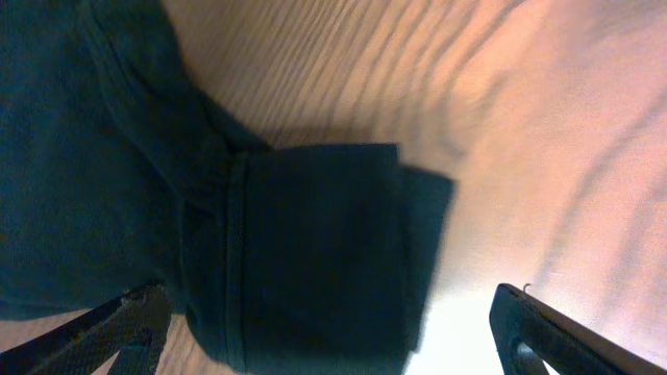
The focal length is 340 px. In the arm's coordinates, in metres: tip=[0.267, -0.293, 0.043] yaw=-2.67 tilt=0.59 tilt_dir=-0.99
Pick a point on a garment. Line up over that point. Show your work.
Garment: at (283, 238)
Spot straight below the gripper: (338, 288)
Gap right in the image: about -0.023 m
Gap up in the image: about 0.019 m
Image right, in the arm's axes = (cos(yaw), sin(yaw)) = (cos(-2.67), sin(-2.67)) = (-0.891, -0.454)
Image up, in the arm's axes = (-sin(yaw), cos(yaw)) = (0.454, -0.891)
Move = gap right * image right + gap up * image up = -0.023 * (-0.891, -0.454) + 0.019 * (0.454, -0.891) = (0.029, -0.006) m
New position = tip + move = (0.267, -0.293) + (0.029, -0.006) = (0.296, -0.299) m
Distance to move = sqrt(0.029^2 + (-0.006)^2) = 0.030 m
Lined up before moving (within 0.02 m)? 0.030 >= 0.02, so no
